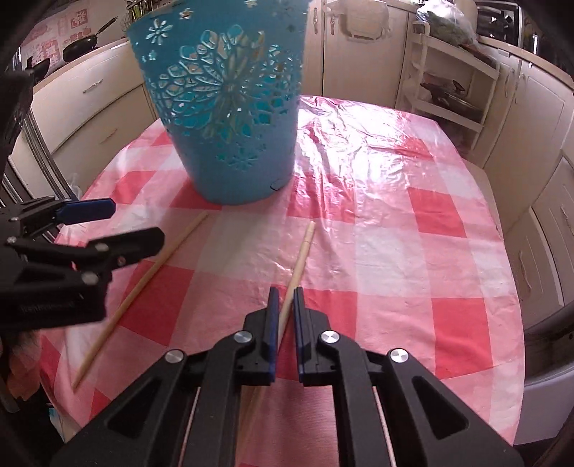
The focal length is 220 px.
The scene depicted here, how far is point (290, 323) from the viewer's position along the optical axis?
0.114 metres

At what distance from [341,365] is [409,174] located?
19.1 centimetres

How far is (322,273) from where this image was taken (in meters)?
0.131

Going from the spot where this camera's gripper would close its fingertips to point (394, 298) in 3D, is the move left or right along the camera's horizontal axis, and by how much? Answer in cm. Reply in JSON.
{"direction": "right", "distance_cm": 6.4}

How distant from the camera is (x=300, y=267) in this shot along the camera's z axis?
0.443ft

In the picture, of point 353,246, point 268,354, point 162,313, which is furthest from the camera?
point 353,246

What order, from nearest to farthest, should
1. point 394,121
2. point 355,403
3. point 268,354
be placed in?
point 355,403 < point 268,354 < point 394,121

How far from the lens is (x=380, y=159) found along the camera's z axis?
19.8 centimetres

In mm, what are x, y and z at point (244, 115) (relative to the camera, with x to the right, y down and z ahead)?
(-24, -71, 109)

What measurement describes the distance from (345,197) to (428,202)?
0.078 m

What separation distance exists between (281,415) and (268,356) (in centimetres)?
4.7

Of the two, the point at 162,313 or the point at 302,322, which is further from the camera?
the point at 162,313

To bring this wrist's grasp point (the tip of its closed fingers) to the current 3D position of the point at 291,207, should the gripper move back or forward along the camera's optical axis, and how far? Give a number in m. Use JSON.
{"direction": "forward", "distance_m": 0.034}

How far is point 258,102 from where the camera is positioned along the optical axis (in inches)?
4.13

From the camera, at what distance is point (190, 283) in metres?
0.130

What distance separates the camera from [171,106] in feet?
0.310

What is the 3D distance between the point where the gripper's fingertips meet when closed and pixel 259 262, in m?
0.031

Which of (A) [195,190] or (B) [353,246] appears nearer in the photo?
(B) [353,246]

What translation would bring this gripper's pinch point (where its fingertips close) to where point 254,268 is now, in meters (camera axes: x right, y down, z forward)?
(-0.021, -0.020, 0.007)

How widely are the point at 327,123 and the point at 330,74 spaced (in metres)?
0.986

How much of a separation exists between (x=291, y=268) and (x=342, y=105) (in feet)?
0.893

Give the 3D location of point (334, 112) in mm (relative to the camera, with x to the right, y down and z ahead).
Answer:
(65, -176, 261)

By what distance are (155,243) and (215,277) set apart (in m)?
0.043

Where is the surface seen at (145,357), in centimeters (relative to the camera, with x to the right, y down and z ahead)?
(-8.5, 7.0, 10.0)

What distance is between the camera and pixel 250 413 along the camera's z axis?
85 mm

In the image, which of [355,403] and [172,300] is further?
[172,300]

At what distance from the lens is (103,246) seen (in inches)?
3.23
